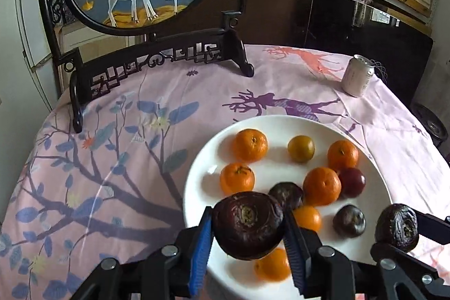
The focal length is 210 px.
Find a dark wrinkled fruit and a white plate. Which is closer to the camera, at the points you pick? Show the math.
Dark wrinkled fruit: at (247, 228), depth: about 10.4 cm
White plate: at (202, 189), depth: about 23.0 cm
Comparison: 10.4 < 23.0
Answer: dark wrinkled fruit
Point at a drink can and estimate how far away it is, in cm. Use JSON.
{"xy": [360, 69], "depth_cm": 38.4}
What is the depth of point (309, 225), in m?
0.197
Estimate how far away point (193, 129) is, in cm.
30.8
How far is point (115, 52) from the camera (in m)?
0.303
